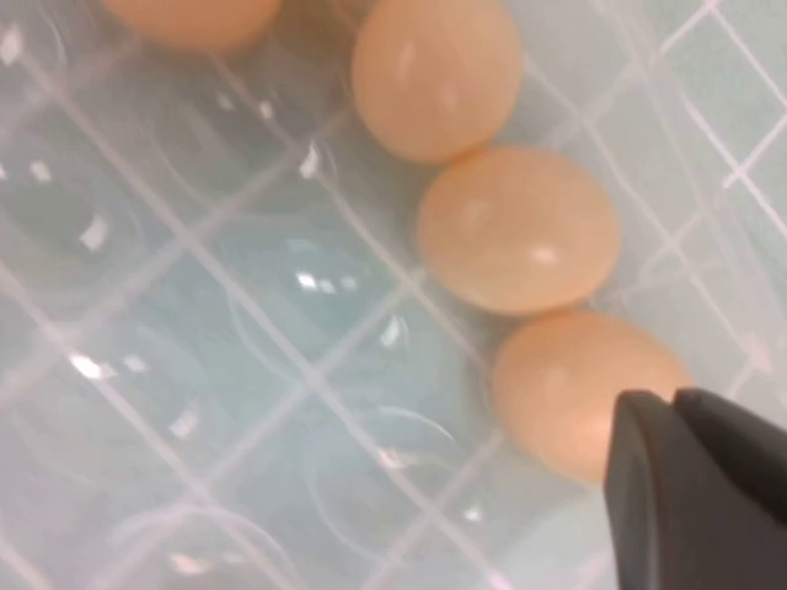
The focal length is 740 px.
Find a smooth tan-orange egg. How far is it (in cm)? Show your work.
Position in the image: (435, 62)
Opposite edges: (352, 81), (519, 81)
Size in pixels = 519 - 352 = 167 px
Physical size: about 4.3 cm
Depth = focal length * physical size / size in pixels = 740 * 4.3 / 167 = 19.1 cm
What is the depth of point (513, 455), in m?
0.21
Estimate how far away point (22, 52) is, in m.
0.19
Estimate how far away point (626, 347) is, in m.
0.19
